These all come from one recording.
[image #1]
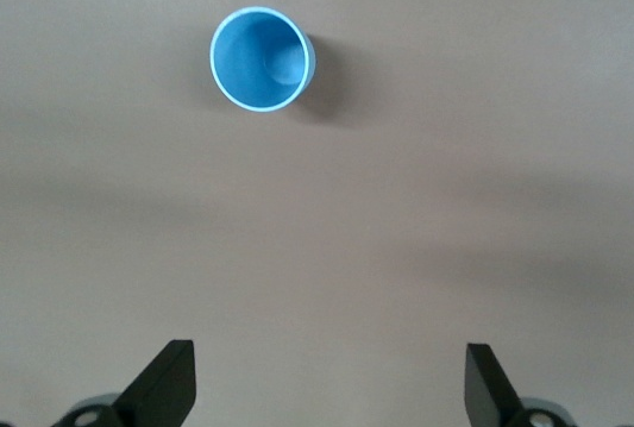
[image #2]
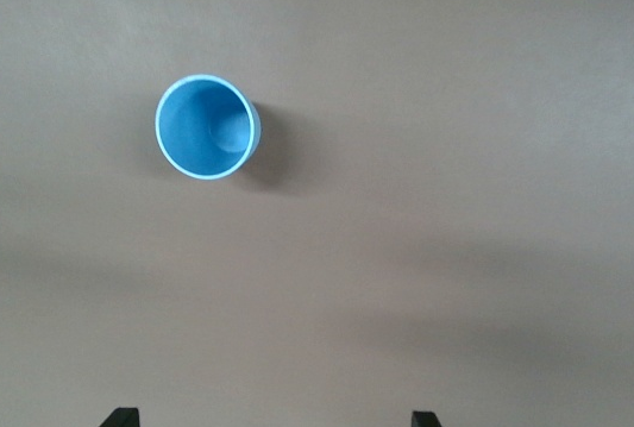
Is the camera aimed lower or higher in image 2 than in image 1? Higher.
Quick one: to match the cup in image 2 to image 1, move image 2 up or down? Up.
